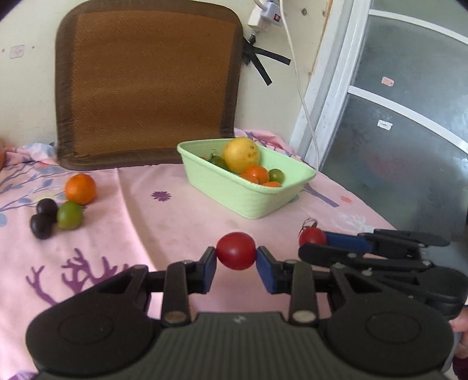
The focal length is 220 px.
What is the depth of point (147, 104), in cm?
36.9
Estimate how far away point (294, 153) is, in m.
0.610
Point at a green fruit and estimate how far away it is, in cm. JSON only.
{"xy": [70, 212], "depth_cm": 16.5}
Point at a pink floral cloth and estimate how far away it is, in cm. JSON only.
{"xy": [146, 217], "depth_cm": 22.7}
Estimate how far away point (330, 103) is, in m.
0.558
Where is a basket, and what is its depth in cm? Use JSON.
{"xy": [252, 201], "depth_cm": 25.1}
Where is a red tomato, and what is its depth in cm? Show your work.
Pixel: (236, 250)
Edges: (236, 232), (236, 269)
Span in pixels = 269 − 232 = 37 px
Actual span ≈ 2.7 cm
Distance from the camera = focal length × actual span ÷ span in pixels = 220 × 2.7 ÷ 37 = 16.1 cm
